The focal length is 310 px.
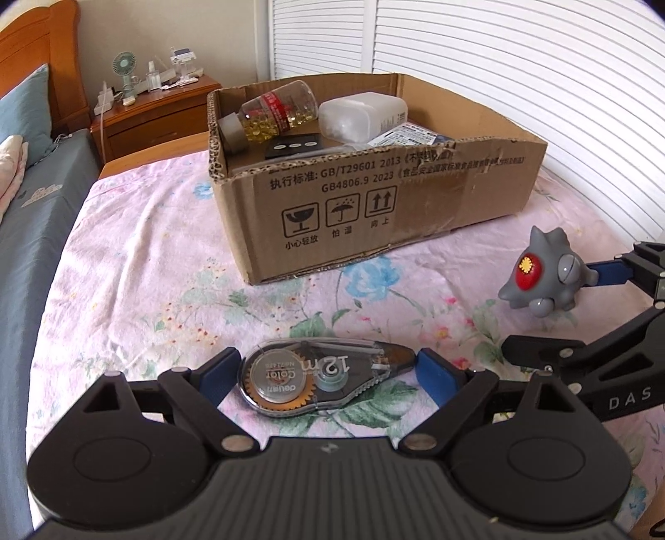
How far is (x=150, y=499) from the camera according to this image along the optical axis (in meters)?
0.038

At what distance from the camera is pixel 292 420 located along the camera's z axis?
0.135 metres

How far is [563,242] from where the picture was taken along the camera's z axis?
0.468 feet

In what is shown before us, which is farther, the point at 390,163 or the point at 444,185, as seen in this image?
the point at 444,185

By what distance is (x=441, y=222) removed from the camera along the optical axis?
20.7cm

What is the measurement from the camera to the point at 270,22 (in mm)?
1004

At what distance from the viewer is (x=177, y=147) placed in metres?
0.339

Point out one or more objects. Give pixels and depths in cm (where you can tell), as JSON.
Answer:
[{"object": "wooden nightstand", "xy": [160, 111], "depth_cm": 79.7}, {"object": "clear bottle", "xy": [152, 77]}, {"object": "white power strip", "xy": [104, 101], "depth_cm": 75.7}, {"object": "small green fan", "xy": [124, 69], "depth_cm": 75.0}]

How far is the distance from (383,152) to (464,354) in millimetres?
117

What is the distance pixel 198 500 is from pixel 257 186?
0.415 ft

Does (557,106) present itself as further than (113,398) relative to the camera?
Yes

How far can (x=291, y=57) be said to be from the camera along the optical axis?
1.011 meters

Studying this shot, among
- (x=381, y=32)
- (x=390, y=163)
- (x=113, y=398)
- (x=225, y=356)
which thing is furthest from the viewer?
(x=381, y=32)

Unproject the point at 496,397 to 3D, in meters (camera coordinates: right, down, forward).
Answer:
(0.052, 0.037, 0.082)

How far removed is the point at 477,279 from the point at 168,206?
262mm

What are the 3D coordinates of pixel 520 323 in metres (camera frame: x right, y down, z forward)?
(0.122, 0.028, 0.170)

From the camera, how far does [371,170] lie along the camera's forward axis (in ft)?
0.507

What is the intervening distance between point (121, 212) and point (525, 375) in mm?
352
